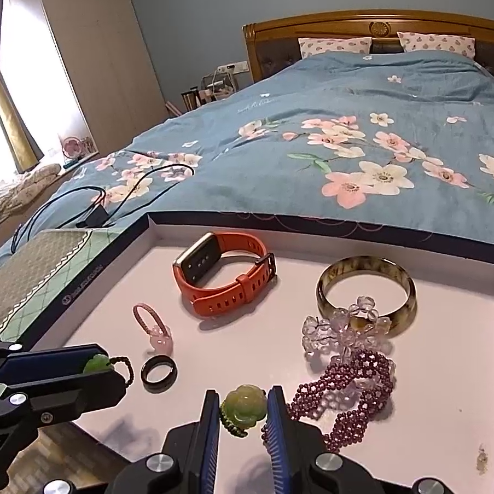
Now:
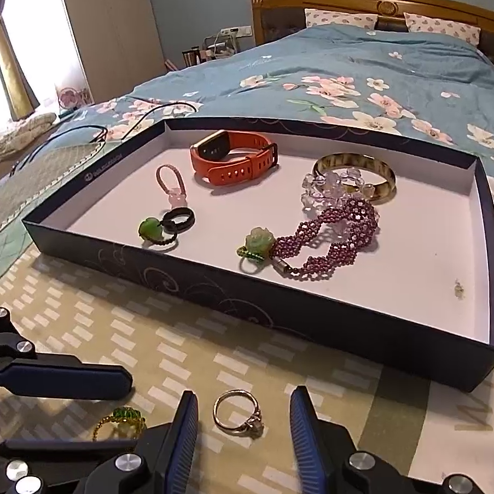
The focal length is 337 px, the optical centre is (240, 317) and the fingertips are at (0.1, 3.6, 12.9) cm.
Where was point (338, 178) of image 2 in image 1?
[347, 314]
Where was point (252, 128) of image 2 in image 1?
[245, 224]
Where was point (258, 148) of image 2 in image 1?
[252, 257]
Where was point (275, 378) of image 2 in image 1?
out of view
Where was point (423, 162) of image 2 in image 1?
[447, 260]
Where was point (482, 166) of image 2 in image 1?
out of view
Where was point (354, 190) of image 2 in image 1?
[366, 327]
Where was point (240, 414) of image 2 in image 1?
out of view
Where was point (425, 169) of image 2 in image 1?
[449, 267]
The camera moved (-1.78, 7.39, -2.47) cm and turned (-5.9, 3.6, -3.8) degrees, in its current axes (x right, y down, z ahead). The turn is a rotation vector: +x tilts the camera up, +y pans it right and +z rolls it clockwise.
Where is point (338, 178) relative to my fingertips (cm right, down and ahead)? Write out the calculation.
Same point in image 1: (347, 314)
Lens distortion: too large to triangulate
Depth: about 18.8 cm
Right of the camera: about 6.0 cm
Down from the camera: about -8.6 cm
From the fingertips = (right, down, depth) - fingertips = (6.0, -8.6, 18.8) - (0.1, 3.6, 12.9) = (5.9, -12.2, 5.9) cm
Would the fingertips close on that exact spot? no
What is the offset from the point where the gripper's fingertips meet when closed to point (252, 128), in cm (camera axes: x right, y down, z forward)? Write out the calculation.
Same point in image 1: (245, 224)
Lens distortion: too large to triangulate
Depth: about 27.0 cm
Right of the camera: about 1.0 cm
Down from the camera: about -17.1 cm
From the fingertips = (right, down, depth) - fingertips = (1.0, -17.1, 27.0) - (0.1, 3.6, 12.9) = (0.9, -20.7, 14.1) cm
Would the fingertips close on that exact spot? no
